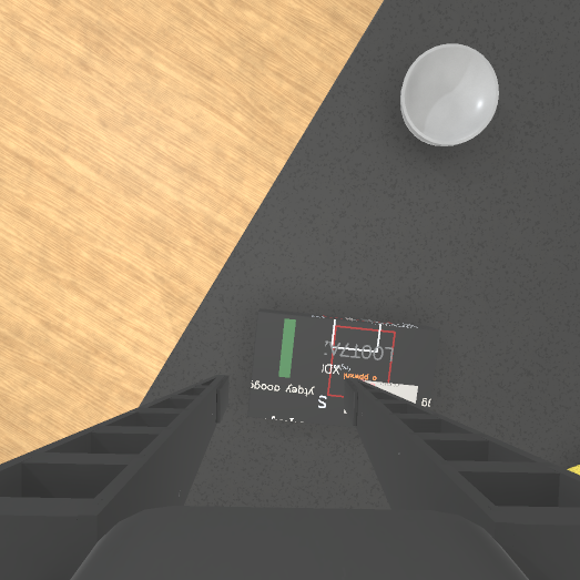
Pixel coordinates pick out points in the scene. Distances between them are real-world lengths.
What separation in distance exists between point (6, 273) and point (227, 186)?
37.20 inches

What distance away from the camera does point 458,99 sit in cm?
25.4

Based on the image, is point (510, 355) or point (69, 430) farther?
point (69, 430)

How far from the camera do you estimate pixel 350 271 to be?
0.867 ft

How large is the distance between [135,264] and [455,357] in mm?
1036

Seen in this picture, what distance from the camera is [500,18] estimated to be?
0.836 ft

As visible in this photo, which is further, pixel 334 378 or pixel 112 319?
pixel 112 319

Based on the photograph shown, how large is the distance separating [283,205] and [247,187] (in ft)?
2.38

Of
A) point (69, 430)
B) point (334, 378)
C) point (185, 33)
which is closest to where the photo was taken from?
point (334, 378)

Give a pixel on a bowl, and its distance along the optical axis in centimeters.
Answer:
[449,94], 25.4 centimeters

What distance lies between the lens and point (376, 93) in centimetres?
25.6

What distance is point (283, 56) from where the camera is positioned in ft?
2.89

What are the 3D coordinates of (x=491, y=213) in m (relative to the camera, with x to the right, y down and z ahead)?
(0.222, -0.085, 0.264)

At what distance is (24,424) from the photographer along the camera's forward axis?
928 millimetres

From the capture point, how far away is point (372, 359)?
0.24 metres

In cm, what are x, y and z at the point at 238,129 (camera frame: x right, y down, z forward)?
(-19.8, -61.4, 89.0)

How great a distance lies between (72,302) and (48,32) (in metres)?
1.01

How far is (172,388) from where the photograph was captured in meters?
0.27
